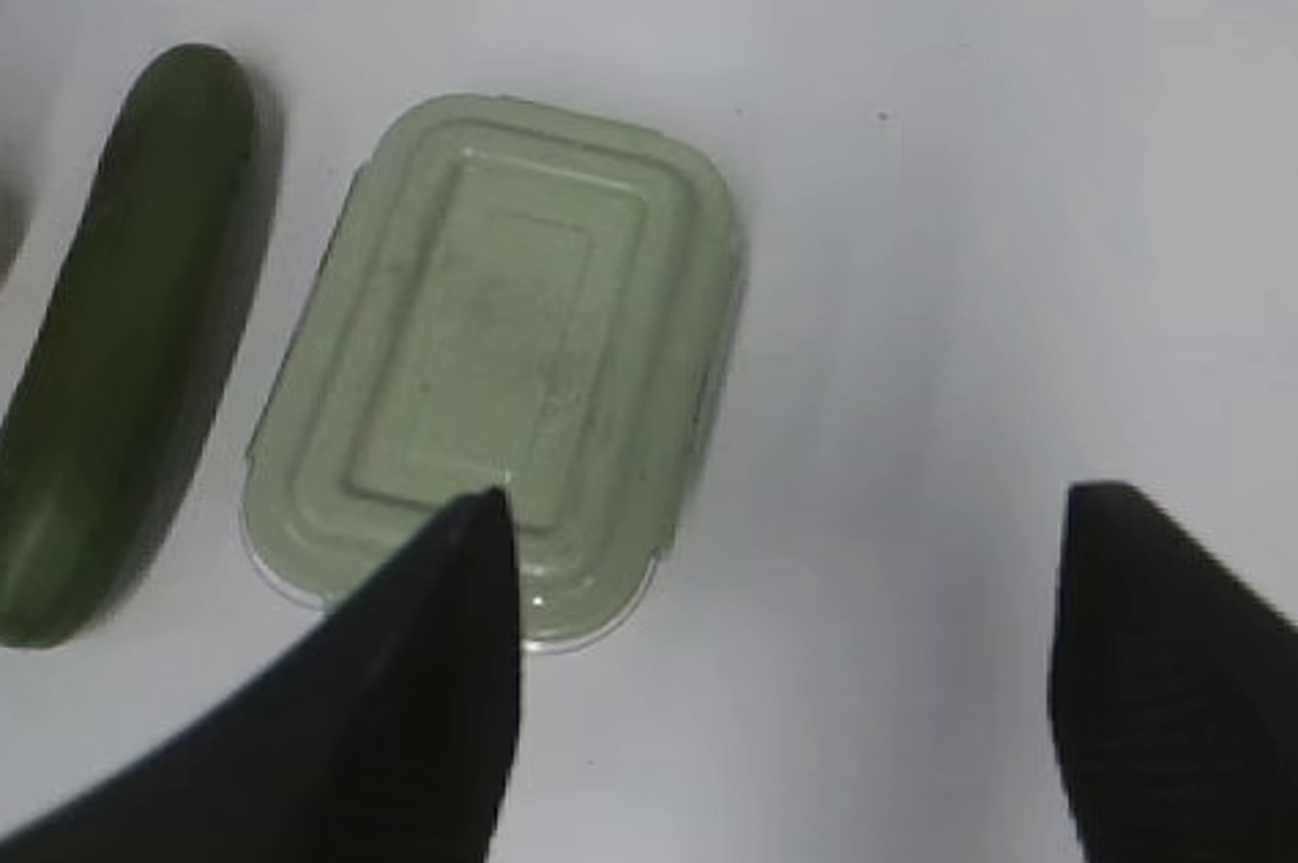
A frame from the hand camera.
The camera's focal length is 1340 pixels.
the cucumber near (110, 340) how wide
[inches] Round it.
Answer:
2 in
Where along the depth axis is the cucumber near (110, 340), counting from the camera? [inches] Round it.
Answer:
14 in
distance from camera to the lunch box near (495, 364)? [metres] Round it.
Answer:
0.34 m
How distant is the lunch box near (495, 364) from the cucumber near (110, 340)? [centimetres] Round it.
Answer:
10 cm
